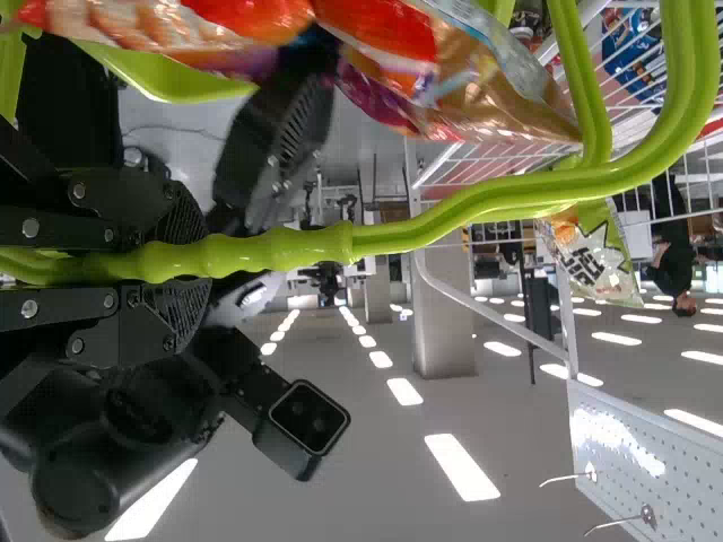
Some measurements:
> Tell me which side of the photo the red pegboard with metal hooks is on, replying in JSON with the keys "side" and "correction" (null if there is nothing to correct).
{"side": "right", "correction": "The pegboard is white, not red."}
> Which is at a greater distance from the camera, the basket handle at (293, 247) or point (61, 453)?
Point (61, 453) is the more distant one.
> Estimate the real-world distance between point (179, 267) and the basket handle at (293, 247).
Somewhere around 35 mm.
> Need depth of point (179, 267) from the camera.
133 mm, roughly.
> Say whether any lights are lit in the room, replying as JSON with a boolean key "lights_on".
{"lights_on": true}
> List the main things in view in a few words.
Green handle, black robot gripper, snack bags, wire rack, pegboard, ceiling lights, person
